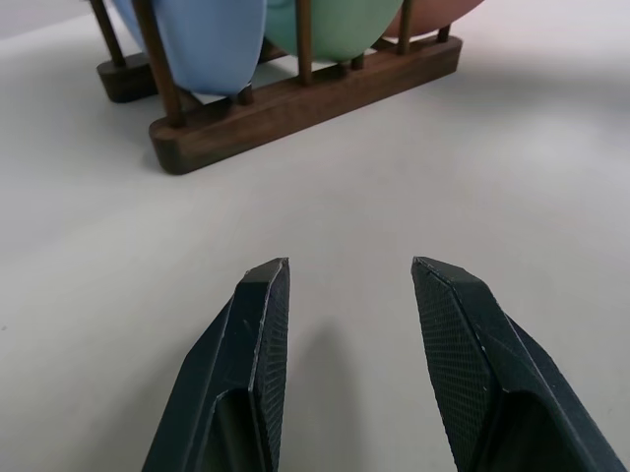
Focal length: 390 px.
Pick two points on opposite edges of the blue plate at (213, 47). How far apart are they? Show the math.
Actual span ≈ 4.4 cm
Edges: (164, 47), (260, 47)
Span in the image = 260 − 164 = 96 px
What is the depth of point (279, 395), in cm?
7.9
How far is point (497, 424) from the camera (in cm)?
6.2
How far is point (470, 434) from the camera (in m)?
0.069
